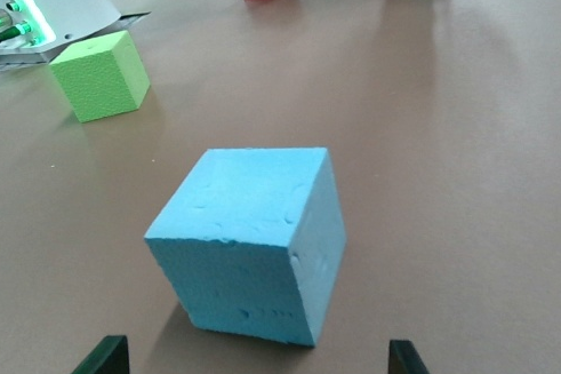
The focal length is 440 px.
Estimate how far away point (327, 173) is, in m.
0.19
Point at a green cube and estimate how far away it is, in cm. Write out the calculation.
Pixel: (99, 71)
Opposite edges: (66, 93), (141, 60)
Span in pixels = √((141 - 66)² + (93 - 60)²) = 82 px
Physical span ≈ 8.0 cm
Distance from the camera = focal length × physical span / span in pixels = 440 × 8.0 / 82 = 42.9 cm
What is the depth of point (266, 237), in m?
0.15
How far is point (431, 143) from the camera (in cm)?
28.2
